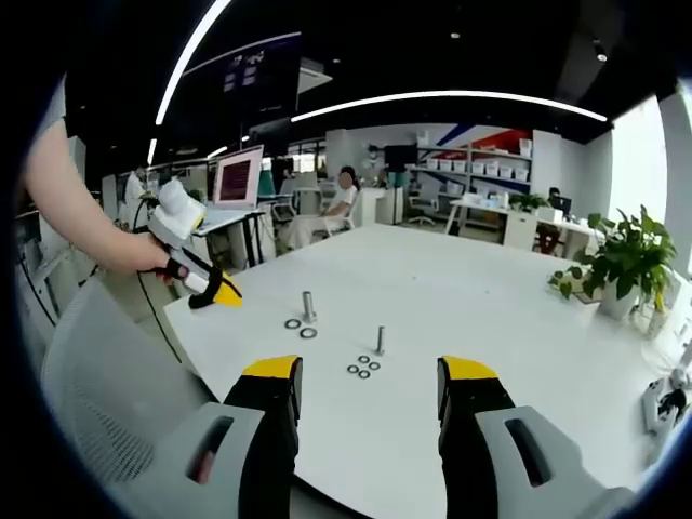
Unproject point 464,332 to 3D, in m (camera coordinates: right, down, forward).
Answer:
(0.207, 0.149, 0.414)

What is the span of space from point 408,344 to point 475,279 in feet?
1.23

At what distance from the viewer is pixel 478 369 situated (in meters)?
0.08

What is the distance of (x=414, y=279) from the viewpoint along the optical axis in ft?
2.12

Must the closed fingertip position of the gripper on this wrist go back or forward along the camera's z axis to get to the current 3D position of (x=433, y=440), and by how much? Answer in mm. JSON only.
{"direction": "forward", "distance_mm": 80}

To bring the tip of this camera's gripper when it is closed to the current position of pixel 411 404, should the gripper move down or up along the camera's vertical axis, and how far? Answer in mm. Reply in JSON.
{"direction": "down", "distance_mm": 148}

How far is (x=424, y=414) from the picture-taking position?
0.25 meters

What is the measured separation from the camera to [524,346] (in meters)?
0.35

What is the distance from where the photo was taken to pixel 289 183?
10.620ft

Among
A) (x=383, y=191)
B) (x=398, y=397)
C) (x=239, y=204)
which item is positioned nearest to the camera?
(x=398, y=397)

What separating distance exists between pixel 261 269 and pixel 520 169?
16.665 ft

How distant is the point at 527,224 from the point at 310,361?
2.84 meters

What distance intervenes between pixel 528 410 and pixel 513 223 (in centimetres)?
289.7

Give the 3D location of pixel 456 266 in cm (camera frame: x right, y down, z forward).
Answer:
(32.5, 2.7, 73.8)

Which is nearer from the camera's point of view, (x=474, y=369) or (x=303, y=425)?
(x=474, y=369)

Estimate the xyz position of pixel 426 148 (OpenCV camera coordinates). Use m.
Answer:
(1.517, -2.578, 4.784)

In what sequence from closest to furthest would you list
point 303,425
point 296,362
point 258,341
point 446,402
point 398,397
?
1. point 446,402
2. point 296,362
3. point 303,425
4. point 398,397
5. point 258,341

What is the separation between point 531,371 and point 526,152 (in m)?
5.09

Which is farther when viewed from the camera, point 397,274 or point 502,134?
point 502,134

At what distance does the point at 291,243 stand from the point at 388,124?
14.230ft

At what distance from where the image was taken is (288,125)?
1606mm

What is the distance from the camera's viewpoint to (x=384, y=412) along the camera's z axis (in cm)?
25.6

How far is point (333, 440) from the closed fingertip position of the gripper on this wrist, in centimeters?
19.4

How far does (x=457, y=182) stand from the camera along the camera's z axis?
4.56m

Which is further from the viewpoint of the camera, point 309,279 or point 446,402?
point 309,279

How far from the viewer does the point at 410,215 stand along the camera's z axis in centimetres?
454.0

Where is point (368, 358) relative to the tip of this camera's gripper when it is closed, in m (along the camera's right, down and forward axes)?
(-0.001, 0.112, 0.231)
